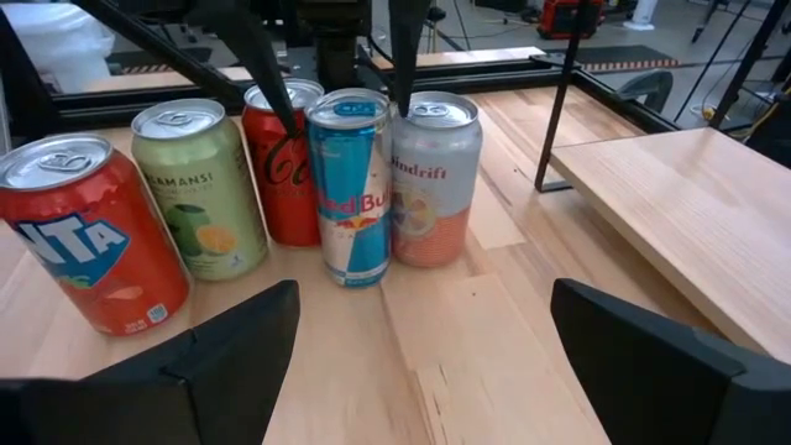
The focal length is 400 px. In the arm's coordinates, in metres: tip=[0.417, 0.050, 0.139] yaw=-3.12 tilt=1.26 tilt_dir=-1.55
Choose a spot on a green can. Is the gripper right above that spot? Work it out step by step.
Green can: at (203, 186)
Where the gripper would land: below the picture
Offset right in the picture ≈ -0.129 m
Offset up in the picture ≈ 0.137 m
Picture right, in the arm's axes = (cos(yaw), sin(yaw)) = (cos(-3.12), sin(-3.12)) = (-1.000, -0.022)
Picture up, in the arm's axes = (-sin(yaw), cos(yaw)) = (0.022, -1.000)
Move = offset right × picture right + offset up × picture up = -0.129 × (-1.000, -0.022) + 0.137 × (0.022, -1.000) = (0.132, -0.134) m
New position = tip + move = (0.417, 0.050) + (0.132, -0.134) = (0.549, -0.084) m
Length of the move = √(0.132² + (-0.134)²) = 0.188 m
Lined up (within 0.02 m)? 0.188 ≥ 0.02, so no
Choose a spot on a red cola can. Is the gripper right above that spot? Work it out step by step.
Red cola can: at (278, 167)
Where the gripper would land: below the picture
Offset right in the picture ≈ -0.090 m
Offset up in the picture ≈ 0.169 m
Picture right, in the arm's axes = (cos(yaw), sin(yaw)) = (cos(-3.12), sin(-3.12)) = (-1.000, -0.022)
Picture up, in the arm's axes = (-sin(yaw), cos(yaw)) = (0.022, -1.000)
Move = offset right × picture right + offset up × picture up = -0.090 × (-1.000, -0.022) + 0.169 × (0.022, -1.000) = (0.094, -0.167) m
New position = tip + move = (0.417, 0.050) + (0.094, -0.167) = (0.511, -0.117) m
Length of the move = √(0.094² + (-0.167)²) = 0.192 m
Lined up (within 0.02 m)? 0.192 ≥ 0.02, so no
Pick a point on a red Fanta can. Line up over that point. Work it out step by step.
Red Fanta can: at (74, 235)
Where the gripper would land: below the picture
Offset right in the picture ≈ -0.176 m
Offset up in the picture ≈ 0.084 m
Picture right, in the arm's axes = (cos(yaw), sin(yaw)) = (cos(-3.12), sin(-3.12)) = (-1.000, -0.022)
Picture up, in the arm's axes = (-sin(yaw), cos(yaw)) = (0.022, -1.000)
Move = offset right × picture right + offset up × picture up = -0.176 × (-1.000, -0.022) + 0.084 × (0.022, -1.000) = (0.178, -0.080) m
New position = tip + move = (0.417, 0.050) + (0.178, -0.080) = (0.595, -0.030) m
Length of the move = √(0.178² + (-0.080)²) = 0.195 m
Already lined up (within 0.02 m)? 0.195 ≥ 0.02, so no
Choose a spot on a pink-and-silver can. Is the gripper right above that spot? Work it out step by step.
Pink-and-silver can: at (431, 179)
Where the gripper would land: below the picture
Offset right in the picture ≈ 0.015 m
Offset up in the picture ≈ 0.153 m
Picture right, in the arm's axes = (cos(yaw), sin(yaw)) = (cos(-3.12), sin(-3.12)) = (-1.000, -0.022)
Picture up, in the arm's axes = (-sin(yaw), cos(yaw)) = (0.022, -1.000)
Move = offset right × picture right + offset up × picture up = 0.015 × (-1.000, -0.022) + 0.153 × (0.022, -1.000) = (-0.012, -0.153) m
New position = tip + move = (0.417, 0.050) + (-0.012, -0.153) = (0.405, -0.103) m
Length of the move = √((-0.012)² + (-0.153)²) = 0.153 m
Lined up (within 0.02 m)? 0.153 ≥ 0.02, so no
